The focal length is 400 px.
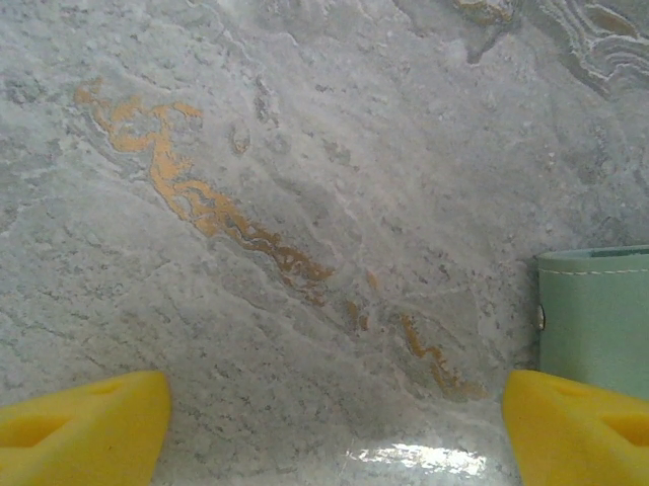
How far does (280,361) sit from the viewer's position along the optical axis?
0.098m

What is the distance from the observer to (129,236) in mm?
92

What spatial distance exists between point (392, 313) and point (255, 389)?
3.9 cm

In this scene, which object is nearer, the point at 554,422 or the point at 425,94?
the point at 554,422

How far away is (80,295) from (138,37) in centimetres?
6.0

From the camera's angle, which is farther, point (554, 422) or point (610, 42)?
point (610, 42)

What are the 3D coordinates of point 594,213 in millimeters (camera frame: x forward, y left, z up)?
(109, -74, 8)

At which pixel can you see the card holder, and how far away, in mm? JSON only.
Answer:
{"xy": [599, 320], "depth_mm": 93}

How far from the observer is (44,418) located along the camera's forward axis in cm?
7.1

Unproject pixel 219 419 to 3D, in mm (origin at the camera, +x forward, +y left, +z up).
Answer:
(97, 27, -43)

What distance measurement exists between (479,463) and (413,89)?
10.1 cm

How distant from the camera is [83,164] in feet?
0.293

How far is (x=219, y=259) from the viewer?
3.74 inches

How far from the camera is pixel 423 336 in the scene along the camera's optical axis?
10.4cm

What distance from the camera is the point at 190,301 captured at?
9.4cm

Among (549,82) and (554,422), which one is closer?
(554,422)

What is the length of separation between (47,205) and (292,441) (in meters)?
0.081

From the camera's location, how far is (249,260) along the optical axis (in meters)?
0.096
